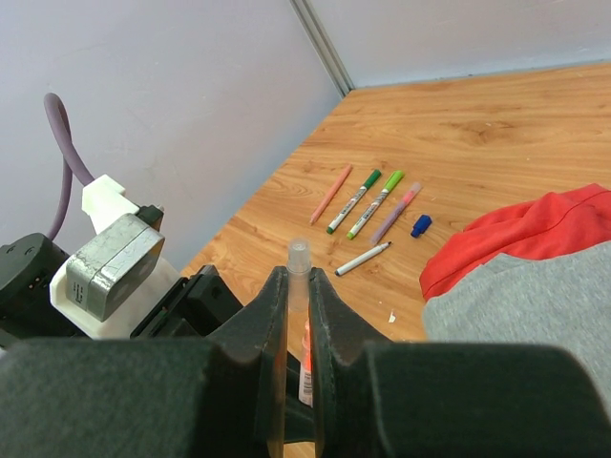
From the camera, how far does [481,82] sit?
65.4 cm

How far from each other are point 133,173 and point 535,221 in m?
0.678

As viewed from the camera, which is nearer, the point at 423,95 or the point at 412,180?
the point at 412,180

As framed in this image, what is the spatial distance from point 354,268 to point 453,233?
0.137m

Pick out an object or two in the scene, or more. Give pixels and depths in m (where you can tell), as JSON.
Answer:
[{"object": "small clear cap", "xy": [299, 260]}, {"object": "tiny blue cap", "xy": [420, 225], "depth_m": 0.487}]

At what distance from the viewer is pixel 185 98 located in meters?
0.757

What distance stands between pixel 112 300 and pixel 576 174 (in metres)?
0.487

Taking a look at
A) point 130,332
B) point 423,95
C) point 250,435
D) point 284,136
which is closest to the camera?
point 250,435

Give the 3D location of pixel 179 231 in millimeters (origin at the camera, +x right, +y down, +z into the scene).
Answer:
(-267, 10, 806)

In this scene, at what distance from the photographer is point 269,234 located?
0.686 meters

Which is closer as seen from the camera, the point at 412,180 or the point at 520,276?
the point at 520,276

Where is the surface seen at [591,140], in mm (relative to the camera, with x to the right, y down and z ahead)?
(350, -104, 446)

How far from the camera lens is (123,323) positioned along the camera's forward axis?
0.197m

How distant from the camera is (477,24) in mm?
627

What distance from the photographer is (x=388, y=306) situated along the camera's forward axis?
0.440 meters

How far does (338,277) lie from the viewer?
517 mm

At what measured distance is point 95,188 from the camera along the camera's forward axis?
0.197 metres

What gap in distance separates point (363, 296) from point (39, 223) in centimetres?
58.3
